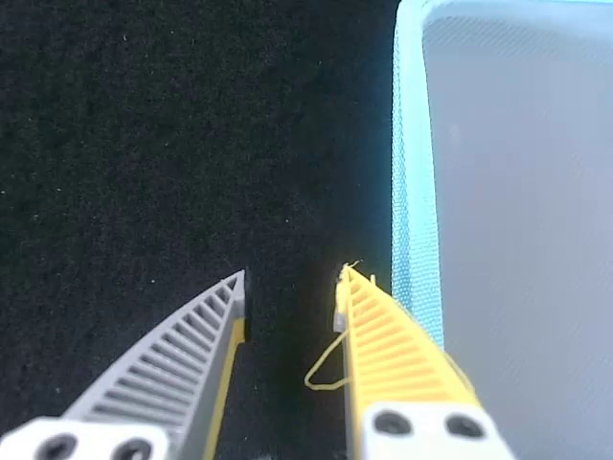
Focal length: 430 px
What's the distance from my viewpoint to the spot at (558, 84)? The camera is 18.1 centimeters from the spot at (558, 84).
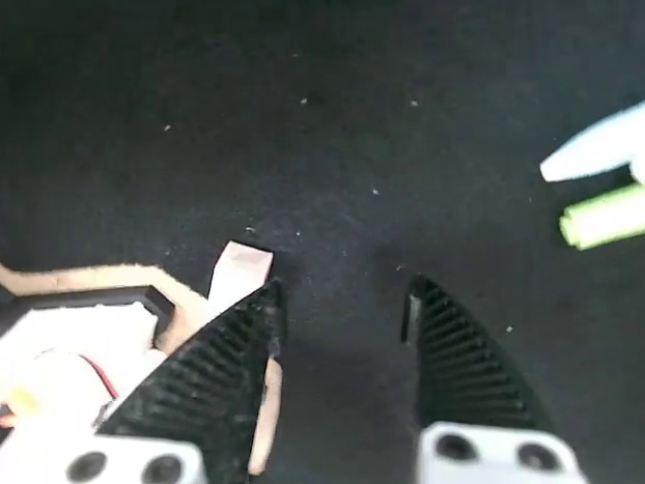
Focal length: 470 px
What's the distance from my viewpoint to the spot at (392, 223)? The camera is 14.9 centimeters from the spot at (392, 223).
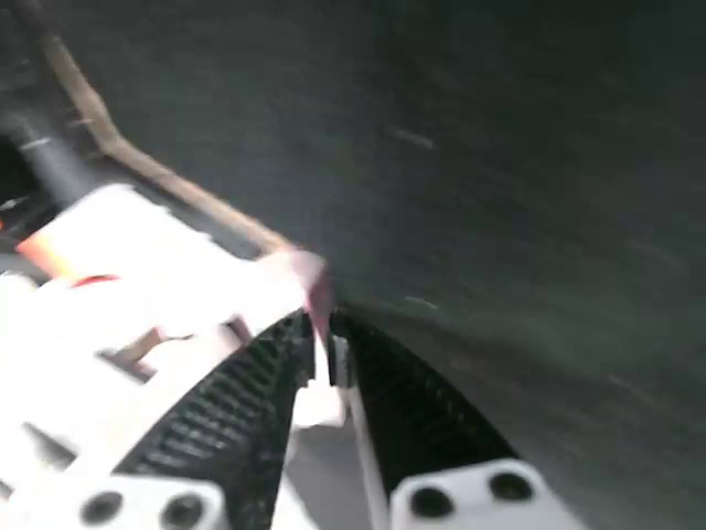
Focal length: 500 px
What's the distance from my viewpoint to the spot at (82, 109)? The camera is 13.6 centimeters from the spot at (82, 109).
